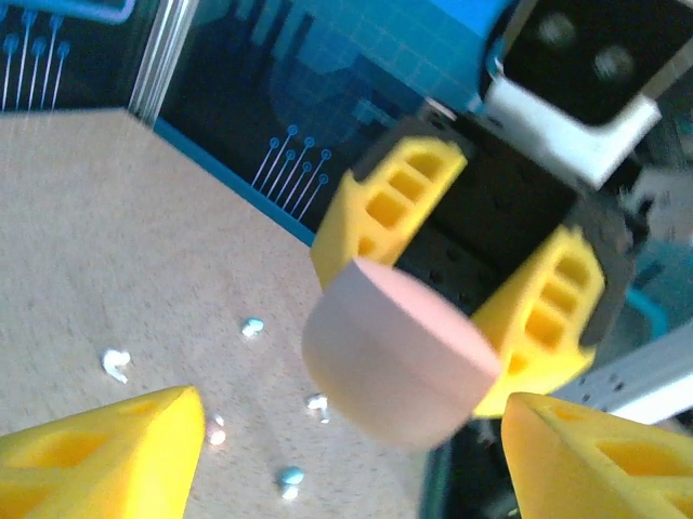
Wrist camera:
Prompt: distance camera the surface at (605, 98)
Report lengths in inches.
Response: 4.9

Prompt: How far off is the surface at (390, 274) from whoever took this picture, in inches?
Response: 3.6

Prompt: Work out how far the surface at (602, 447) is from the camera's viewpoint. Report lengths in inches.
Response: 2.6

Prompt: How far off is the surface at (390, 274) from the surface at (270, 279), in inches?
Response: 20.4

